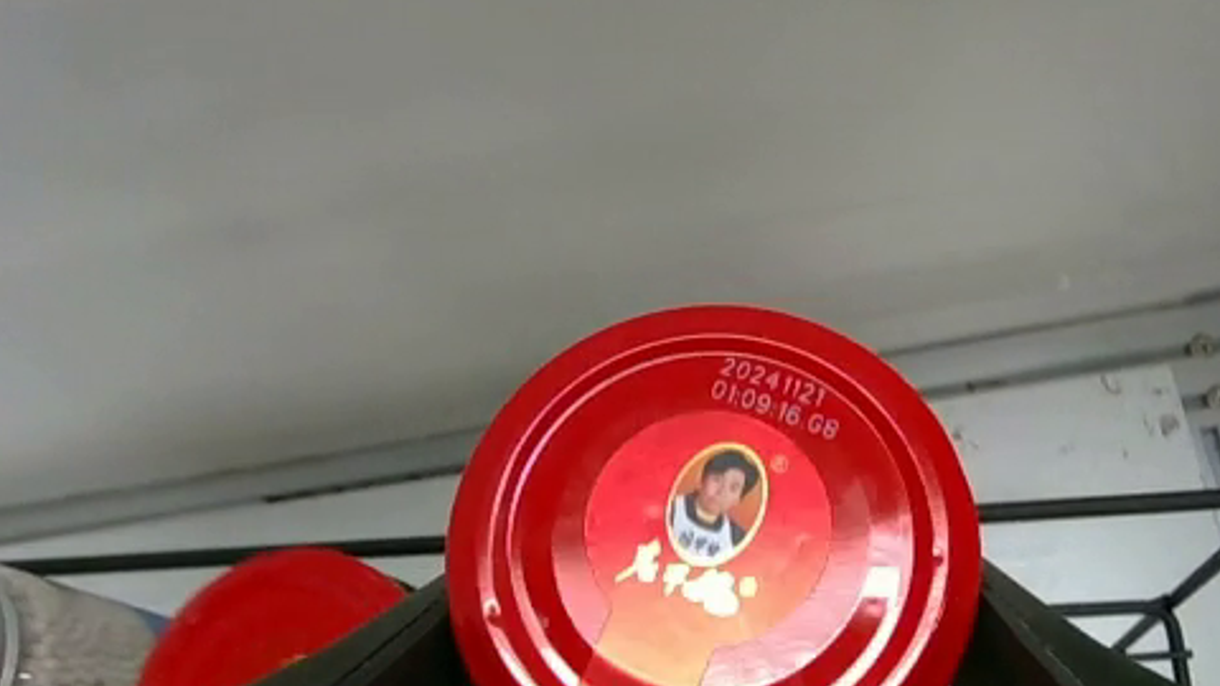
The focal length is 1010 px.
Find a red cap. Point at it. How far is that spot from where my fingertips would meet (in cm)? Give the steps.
Where the fingertips would meet: at (724, 582), depth ≈ 14.9 cm
Red cap: at (288, 603), depth ≈ 21.4 cm
Ahead = object depth - fingertip depth = 21.4 - 14.9 = 6.5 cm
Right of the fingertips ≈ -9.6 cm
Down from the fingertips ≈ 1.3 cm
Straight-line distance = √(ahead² + right² + down²) = √(6.5² + (-9.6)² + 1.3²) = 11.7 cm
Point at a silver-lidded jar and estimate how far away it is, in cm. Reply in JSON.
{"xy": [39, 659], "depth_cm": 22.1}
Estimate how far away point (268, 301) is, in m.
0.416
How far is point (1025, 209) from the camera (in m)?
0.427
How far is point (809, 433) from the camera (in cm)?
12.8
